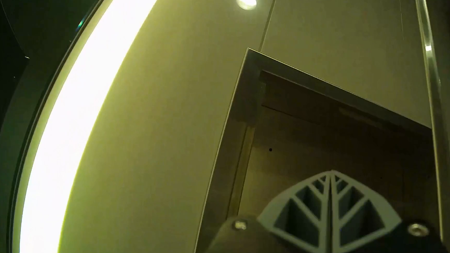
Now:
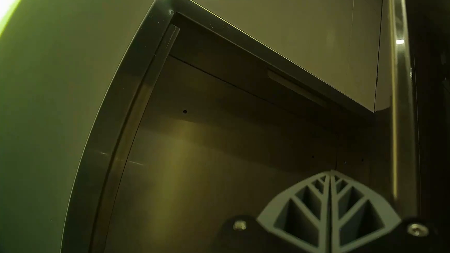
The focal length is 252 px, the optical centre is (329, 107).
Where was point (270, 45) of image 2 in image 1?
[337, 82]
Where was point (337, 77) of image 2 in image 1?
[396, 101]
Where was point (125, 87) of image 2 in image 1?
[233, 139]
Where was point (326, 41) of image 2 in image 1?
[383, 68]
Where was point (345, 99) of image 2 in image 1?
[406, 121]
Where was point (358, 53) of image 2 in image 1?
[412, 73]
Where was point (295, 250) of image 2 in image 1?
on the gripper
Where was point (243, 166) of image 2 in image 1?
hidden
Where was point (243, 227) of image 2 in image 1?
on the gripper
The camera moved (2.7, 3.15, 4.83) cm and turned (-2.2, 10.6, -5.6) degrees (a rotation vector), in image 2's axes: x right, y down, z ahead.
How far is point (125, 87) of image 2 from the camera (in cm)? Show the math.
Match in image 1: (233, 139)
Lens distortion: too large to triangulate
Depth by eye ~ 21.3 cm
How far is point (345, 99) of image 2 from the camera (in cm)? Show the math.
Match in image 1: (406, 121)
Lens distortion: small
With the camera's turn undone = (406, 121) rotated by (2.2, -10.6, 5.6) degrees = (356, 116)
Disparity in y = 116 - 99 = 17 px
Pixels from centre = 116 - 107 = 9 px
Depth = (focal length * move down - pixels from centre * move ahead) / disparity = (252 * 3.15 - 9 * 4.83) / 17 = (793.8 - 43.47) / 17 = 750.33 / 17 = 44.1 cm
